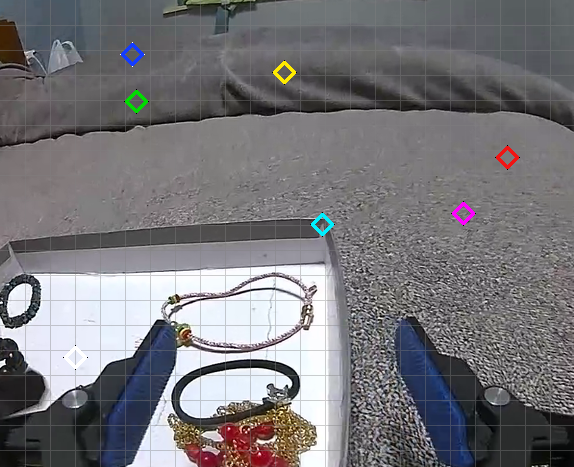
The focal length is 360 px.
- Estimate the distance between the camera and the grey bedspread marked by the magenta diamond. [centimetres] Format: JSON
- {"answer_cm": 29.0}
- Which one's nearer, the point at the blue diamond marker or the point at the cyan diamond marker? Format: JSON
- {"answer": "point at the cyan diamond marker"}
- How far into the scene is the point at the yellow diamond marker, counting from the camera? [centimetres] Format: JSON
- {"answer_cm": 63.5}
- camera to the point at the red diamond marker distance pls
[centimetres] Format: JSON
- {"answer_cm": 38.7}
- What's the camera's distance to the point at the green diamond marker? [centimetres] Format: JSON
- {"answer_cm": 70.7}
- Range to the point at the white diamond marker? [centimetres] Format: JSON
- {"answer_cm": 19.2}
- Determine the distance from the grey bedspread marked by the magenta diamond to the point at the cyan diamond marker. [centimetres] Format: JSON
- {"answer_cm": 14.3}
